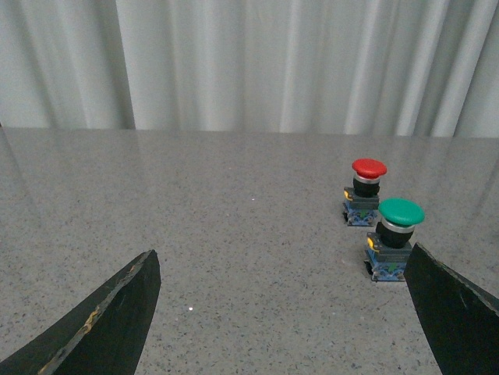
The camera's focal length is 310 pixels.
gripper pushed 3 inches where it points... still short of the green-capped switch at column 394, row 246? yes
